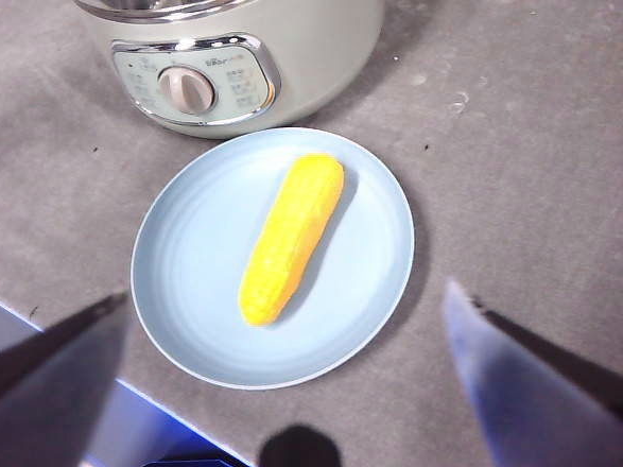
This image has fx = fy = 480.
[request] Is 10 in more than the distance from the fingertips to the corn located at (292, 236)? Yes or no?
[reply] yes
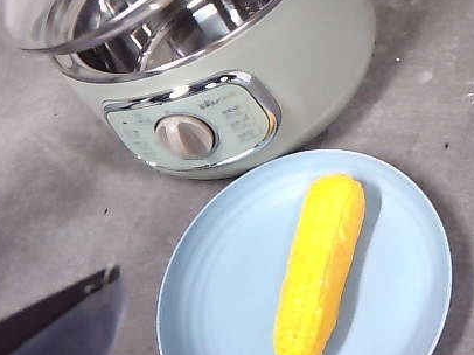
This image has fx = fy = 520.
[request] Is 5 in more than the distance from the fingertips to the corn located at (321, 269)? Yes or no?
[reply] no
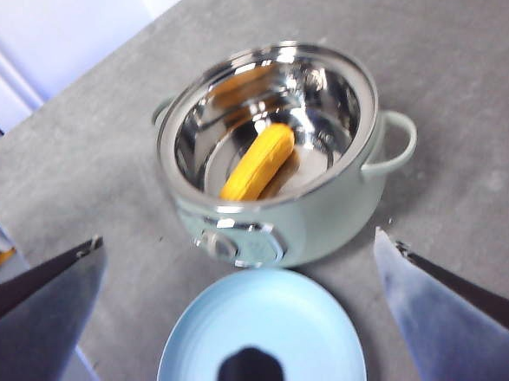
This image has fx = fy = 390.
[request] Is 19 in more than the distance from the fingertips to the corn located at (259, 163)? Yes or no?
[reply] yes
